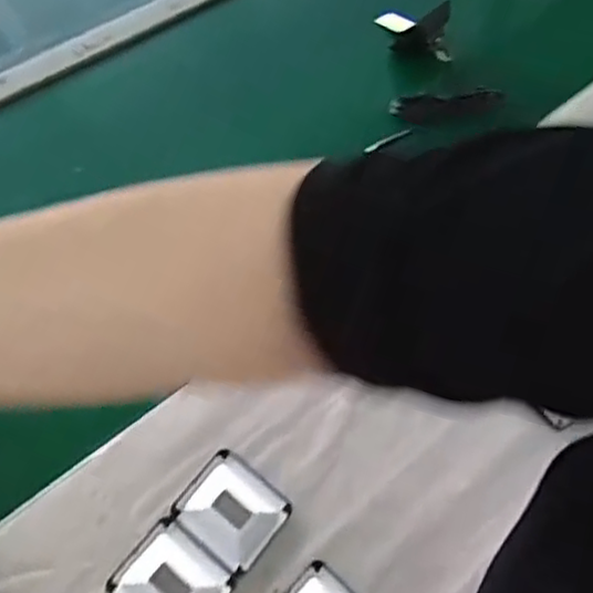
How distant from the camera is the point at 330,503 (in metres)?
0.64

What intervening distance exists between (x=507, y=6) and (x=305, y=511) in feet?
2.81

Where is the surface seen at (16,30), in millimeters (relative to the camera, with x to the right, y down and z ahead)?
(-358, -341, 907)

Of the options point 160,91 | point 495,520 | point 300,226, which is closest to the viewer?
point 300,226

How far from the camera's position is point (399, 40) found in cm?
92.2

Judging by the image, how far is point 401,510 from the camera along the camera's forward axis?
24.61 inches

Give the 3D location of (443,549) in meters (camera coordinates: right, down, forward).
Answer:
(0.118, 0.197, 0.607)

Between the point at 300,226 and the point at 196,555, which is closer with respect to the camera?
the point at 300,226

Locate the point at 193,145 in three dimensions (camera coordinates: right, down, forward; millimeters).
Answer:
(-139, -205, 967)

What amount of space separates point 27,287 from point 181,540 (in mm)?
390

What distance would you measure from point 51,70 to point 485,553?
691 millimetres

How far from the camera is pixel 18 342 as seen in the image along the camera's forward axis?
288 mm

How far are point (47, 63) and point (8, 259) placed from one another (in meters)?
0.65

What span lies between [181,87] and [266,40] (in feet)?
0.47

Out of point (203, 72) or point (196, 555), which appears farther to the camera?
point (203, 72)

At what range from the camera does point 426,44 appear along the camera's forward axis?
0.90 m

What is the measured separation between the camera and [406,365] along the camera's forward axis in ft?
0.97

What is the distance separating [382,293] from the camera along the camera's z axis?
0.29 m

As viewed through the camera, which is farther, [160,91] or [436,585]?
[160,91]

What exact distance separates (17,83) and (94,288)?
65.7cm

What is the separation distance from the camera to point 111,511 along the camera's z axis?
63.2 cm

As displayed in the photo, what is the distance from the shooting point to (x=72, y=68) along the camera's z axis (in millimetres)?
858

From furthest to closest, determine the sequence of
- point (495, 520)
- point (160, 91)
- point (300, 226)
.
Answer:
point (160, 91), point (495, 520), point (300, 226)
